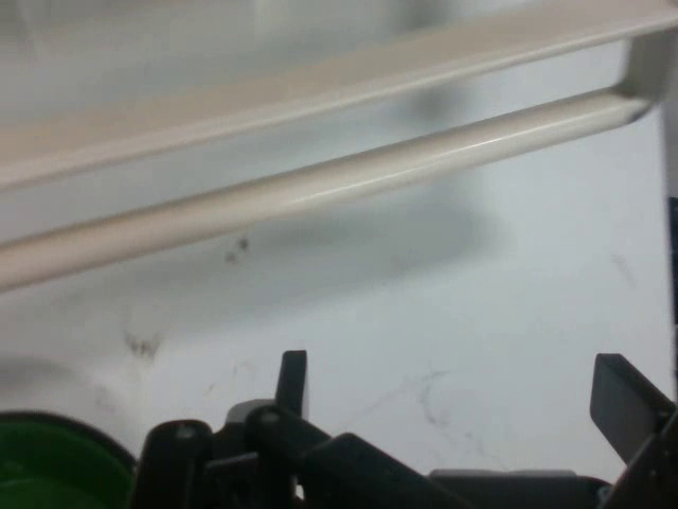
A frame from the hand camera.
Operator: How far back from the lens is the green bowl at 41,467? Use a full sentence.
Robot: From the lens, the green bowl at 41,467 is about 32.3 centimeters away.
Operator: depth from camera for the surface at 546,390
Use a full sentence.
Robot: In this image, the depth of the surface at 546,390 is roughly 38.3 centimeters.
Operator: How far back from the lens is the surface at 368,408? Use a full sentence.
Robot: Looking through the camera, the surface at 368,408 is about 37.1 centimeters away.
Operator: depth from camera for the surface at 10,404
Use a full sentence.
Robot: The distance from the camera to the surface at 10,404 comes out to 35.6 centimeters.
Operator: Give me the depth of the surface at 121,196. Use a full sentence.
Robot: The surface at 121,196 has a depth from the camera of 39.1 centimeters.
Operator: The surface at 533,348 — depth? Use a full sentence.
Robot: Judging by eye, the surface at 533,348 is 38.8 centimeters from the camera.
